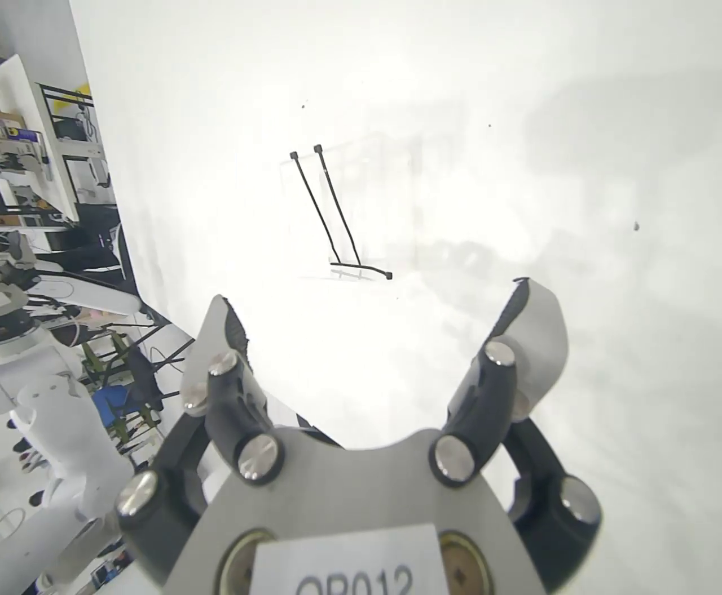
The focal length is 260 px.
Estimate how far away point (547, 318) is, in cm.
8.7
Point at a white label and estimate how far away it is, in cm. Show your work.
Position in the image: (399, 560)
Edge pixels: (255, 559), (441, 559)
Apparent span = 441 − 255 = 186 px
Real span ≈ 3.1 cm
Depth = focal length × real span ÷ apparent span = 260 × 3.1 ÷ 186 = 4.3 cm
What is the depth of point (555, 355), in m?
0.080
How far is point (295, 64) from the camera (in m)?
0.210
